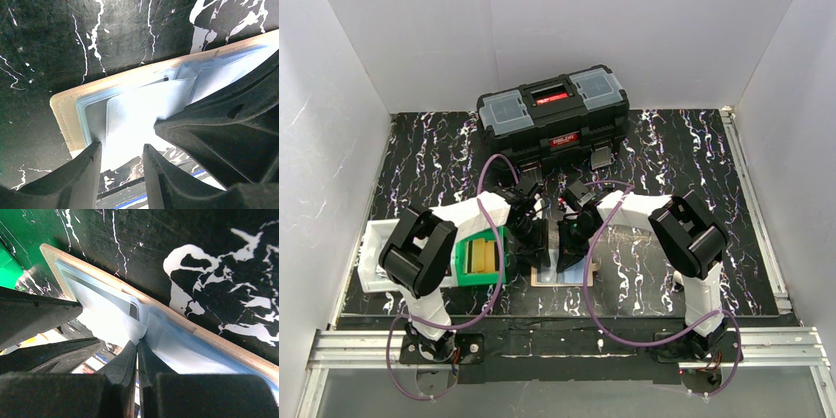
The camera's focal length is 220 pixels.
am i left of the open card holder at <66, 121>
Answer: No.
